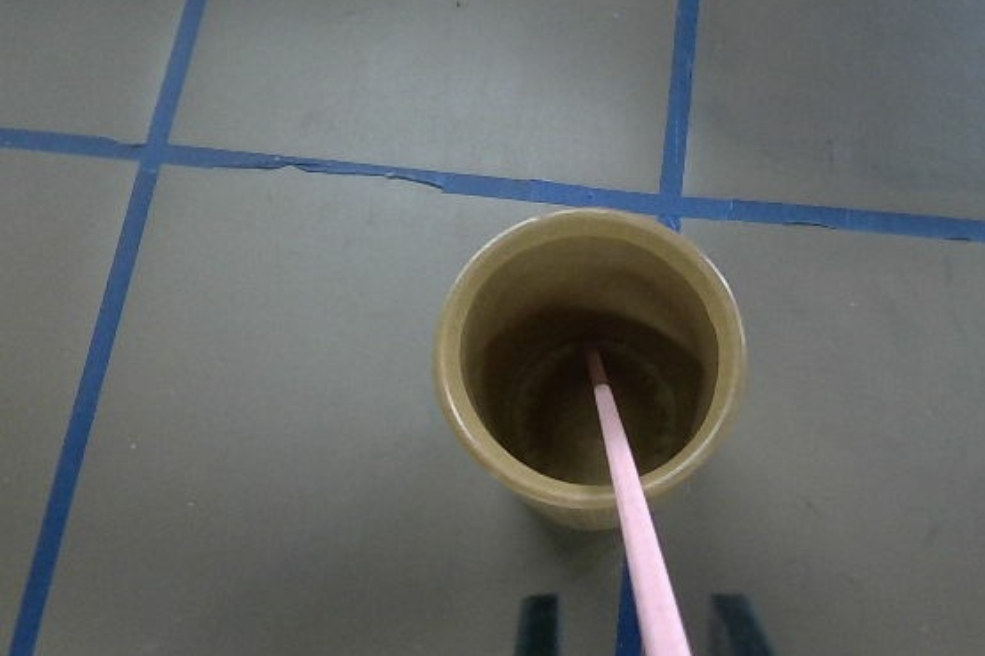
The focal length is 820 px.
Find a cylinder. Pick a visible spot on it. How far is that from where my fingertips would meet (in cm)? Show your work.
Where the fingertips would meet: pixel (635, 652), depth ≈ 16.0 cm
Cylinder: pixel (571, 278), depth ≈ 25.0 cm
Forward = object depth - fingertip depth = 25.0 - 16.0 = 9.0 cm
Right of the fingertips ≈ -1.3 cm
Down from the fingertips ≈ -8.0 cm
Total distance = √(forward² + right² + down²) = √(9.0² + (-1.3)² + (-8.0)²) = 12.1 cm
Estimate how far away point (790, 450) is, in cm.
33.3
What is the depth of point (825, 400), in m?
0.338
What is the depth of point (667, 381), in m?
0.317
